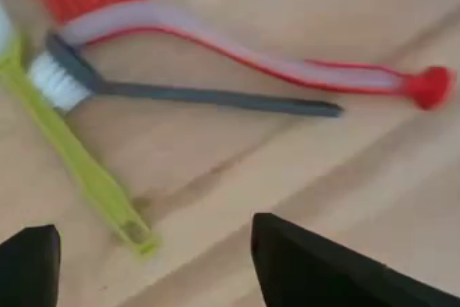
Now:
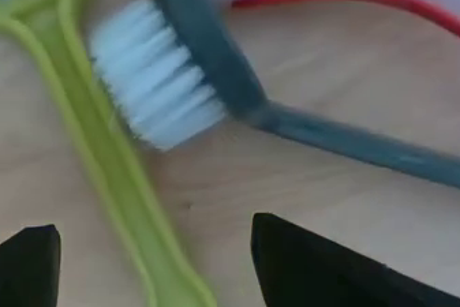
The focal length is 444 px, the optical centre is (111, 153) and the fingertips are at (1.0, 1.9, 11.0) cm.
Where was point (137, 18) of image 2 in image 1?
[44, 59]
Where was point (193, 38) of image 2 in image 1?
[65, 64]
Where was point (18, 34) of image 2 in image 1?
out of view
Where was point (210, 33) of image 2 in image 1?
[71, 60]
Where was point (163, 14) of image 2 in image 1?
[52, 56]
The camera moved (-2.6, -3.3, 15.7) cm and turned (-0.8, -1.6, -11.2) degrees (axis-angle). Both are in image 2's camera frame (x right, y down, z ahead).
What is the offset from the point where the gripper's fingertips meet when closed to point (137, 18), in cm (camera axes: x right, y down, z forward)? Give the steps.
Same point in image 1: (44, 59)
Lens distortion: small
With the camera's turn undone = (44, 59) rotated by (0.8, 1.6, 11.2) degrees = (76, 43)
Shift in x = 76 − 137 = -61 px
Pixels from centre = 76 − 111 = -35 px
Depth = (focal length × move right − pixels from centre × move ahead) ÷ shift = (444 × (-2.6) − (-35) × 15.7) ÷ (-61) = (-1154.4 − (-549.5)) ÷ (-61) = -604.9 ÷ (-61) = 9.9 cm
Right of the camera = (x − centre x) × depth ÷ focal length = (137 − 111) × 9.9 ÷ 444 = 0.6 cm
Down from the camera = (y − centre y) × depth ÷ focal length = (18 − 153) × 9.9 ÷ 444 = -3.0 cm
From the fingertips = (right, down, depth) − fingertips = (0.6, -3.0, 9.9) − (1.0, 1.9, 11.0) = (-0.4, -4.9, -1.1) cm
Is that point where the fingertips would close? no
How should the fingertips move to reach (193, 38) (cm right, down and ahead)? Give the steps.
Same point in image 1: (65, 64)
Lens distortion: small
With the camera's turn undone = (65, 64) rotated by (0.8, 1.6, 11.2) degrees = (96, 52)
Shift in x = 96 − 193 = -97 px
Pixels from centre = 96 − 111 = -15 px
Depth = (focal length × move right − pixels from centre × move ahead) ÷ shift = (444 × (-2.6) − (-15) × 15.7) ÷ (-97) = (-1154.4 − (-235.5)) ÷ (-97) = -918.9 ÷ (-97) = 9.5 cm
Right of the camera = (x − centre x) × depth ÷ focal length = (193 − 111) × 9.5 ÷ 444 = 1.8 cm
Down from the camera = (y − centre y) × depth ÷ focal length = (38 − 153) × 9.5 ÷ 444 = -2.5 cm
From the fingertips = (right, down, depth) − fingertips = (1.8, -2.5, 9.5) − (1.0, 1.9, 11.0) = (0.8, -4.4, -1.5) cm
Is that point where the fingertips would close? no
